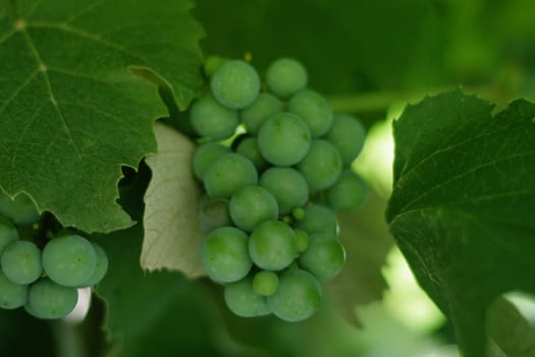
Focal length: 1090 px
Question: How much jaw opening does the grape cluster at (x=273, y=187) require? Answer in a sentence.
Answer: Width-wise, the grape cluster at (x=273, y=187) comes in at 0.043m.

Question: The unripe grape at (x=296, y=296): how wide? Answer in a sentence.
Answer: The true width of the unripe grape at (x=296, y=296) is 0.014m.

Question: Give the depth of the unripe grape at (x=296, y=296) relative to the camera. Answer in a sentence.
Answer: The unripe grape at (x=296, y=296) is at a depth of 0.281m.

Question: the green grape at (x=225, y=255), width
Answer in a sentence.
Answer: In reality, the green grape at (x=225, y=255) is 0.014m wide.

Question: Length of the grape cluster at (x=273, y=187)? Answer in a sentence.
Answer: The longest measurement of the grape cluster at (x=273, y=187) is around 0.070m.

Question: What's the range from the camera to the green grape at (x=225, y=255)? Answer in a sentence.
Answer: Along the camera's viewing axis, the green grape at (x=225, y=255) is 0.280m out.

